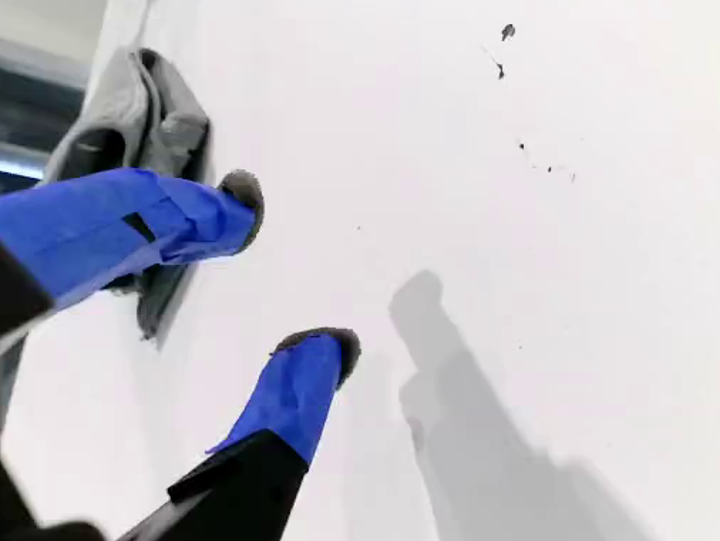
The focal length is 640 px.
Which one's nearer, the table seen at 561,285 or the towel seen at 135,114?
The table.
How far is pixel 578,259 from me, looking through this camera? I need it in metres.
About 0.099 meters.
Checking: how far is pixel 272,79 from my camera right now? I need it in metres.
About 0.220 meters.
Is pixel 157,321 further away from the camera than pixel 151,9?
No.
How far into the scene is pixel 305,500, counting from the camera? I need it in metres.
About 0.158 meters.
